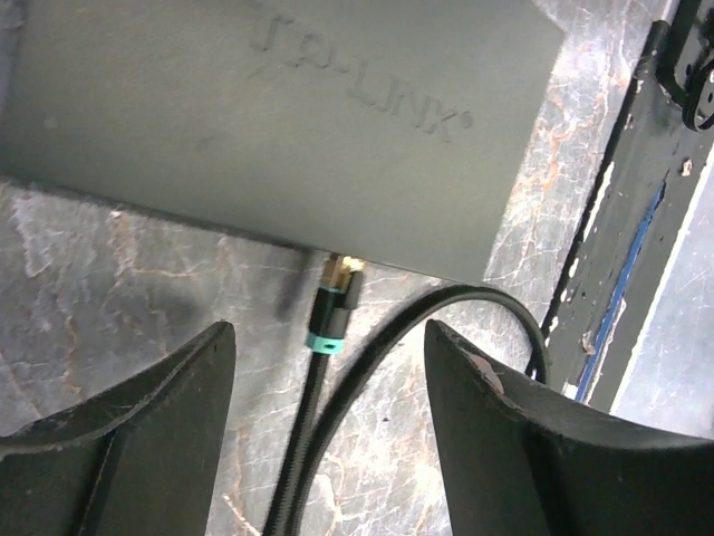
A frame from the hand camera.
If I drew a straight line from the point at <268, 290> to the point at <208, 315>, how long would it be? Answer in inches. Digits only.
0.9
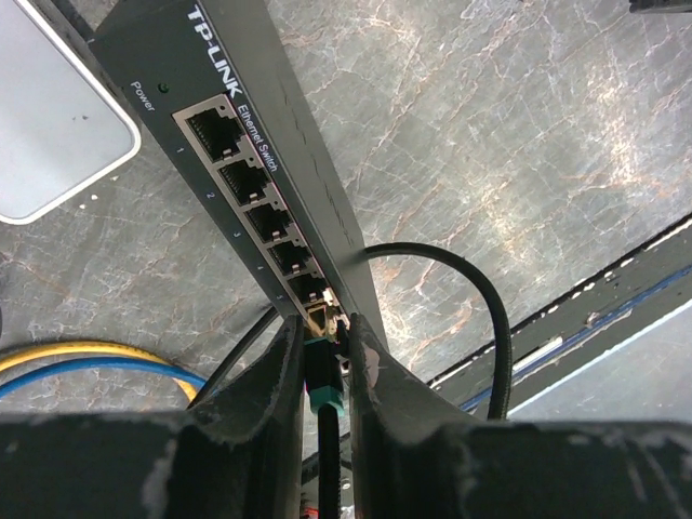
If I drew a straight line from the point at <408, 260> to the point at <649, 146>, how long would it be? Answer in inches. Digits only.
6.7
